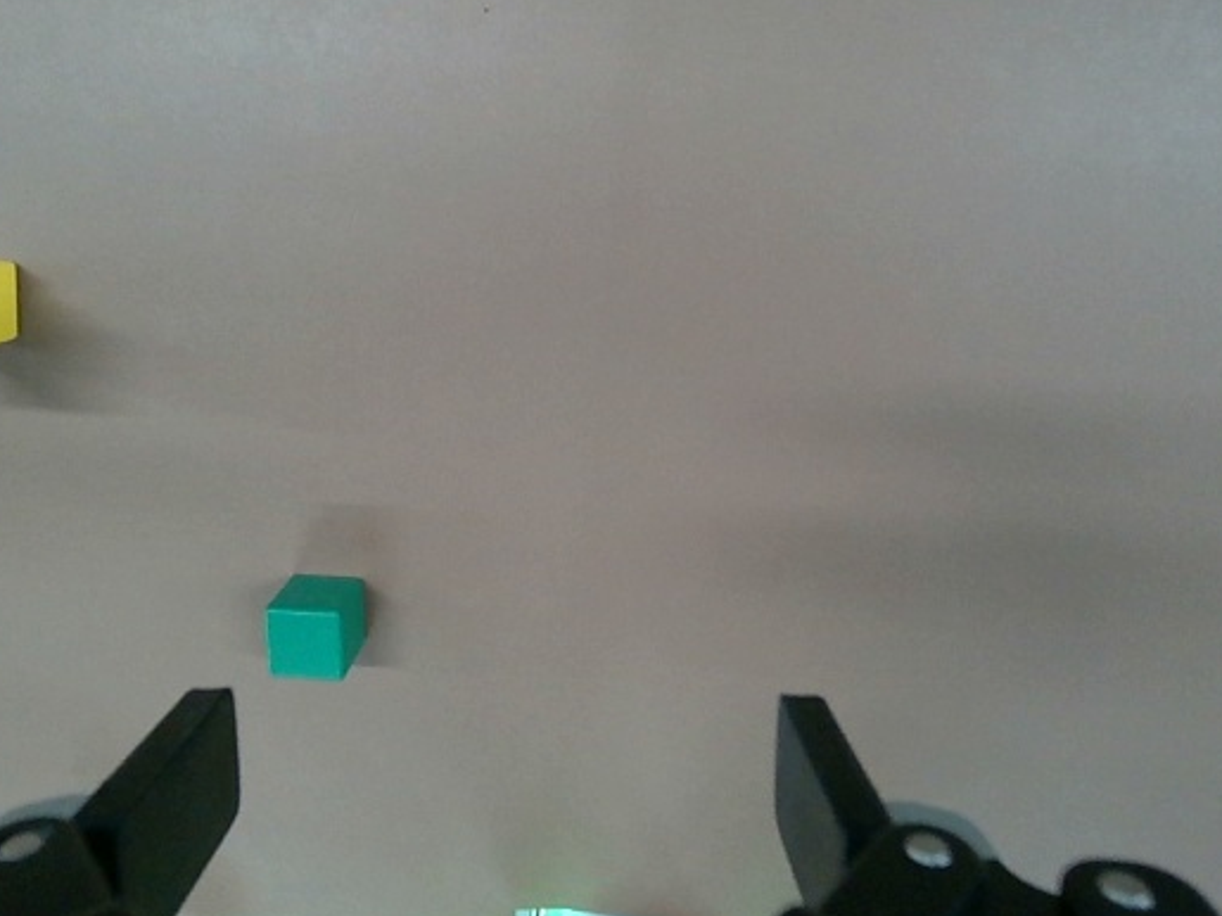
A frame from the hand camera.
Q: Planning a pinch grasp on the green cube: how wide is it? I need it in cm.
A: Around 6.4 centimetres.
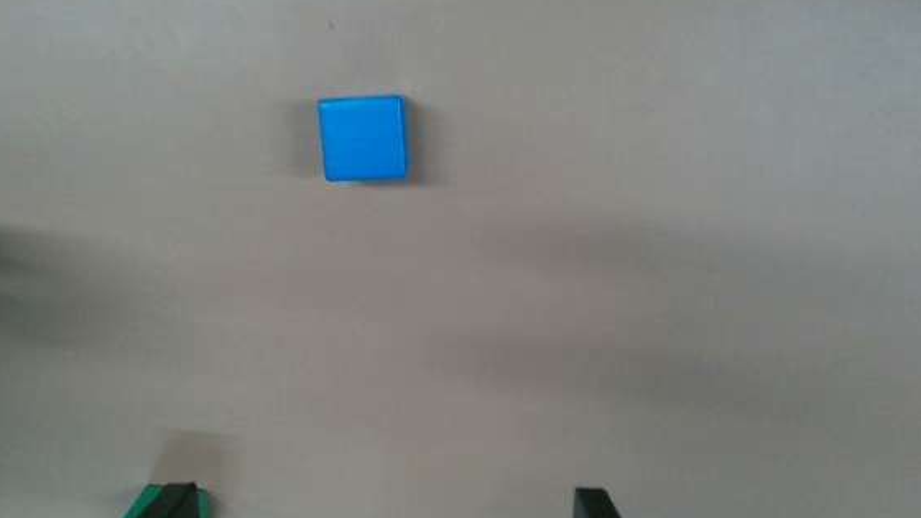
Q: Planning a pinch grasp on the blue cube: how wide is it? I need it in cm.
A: Around 5.2 centimetres.
